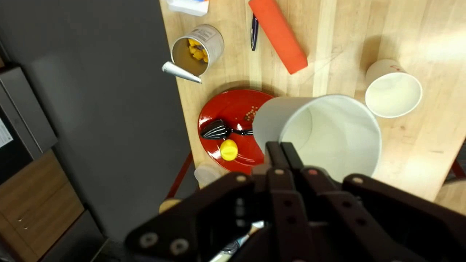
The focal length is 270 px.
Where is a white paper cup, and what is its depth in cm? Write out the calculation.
Location: (394, 93)
Opposite edges: (367, 71), (411, 110)
Span in the image = sqrt((411 - 367)^2 + (110 - 71)^2) = 59 px
Real span ≈ 9.6 cm
Distance from the camera = focal length * real span / span in the image = 270 * 9.6 / 59 = 43.9 cm
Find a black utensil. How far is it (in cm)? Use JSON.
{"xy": [216, 131], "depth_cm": 63.5}
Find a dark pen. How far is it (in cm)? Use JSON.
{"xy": [255, 27], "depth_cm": 49.4}
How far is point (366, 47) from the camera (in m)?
0.468
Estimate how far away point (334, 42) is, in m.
0.480
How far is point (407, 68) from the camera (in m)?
0.469
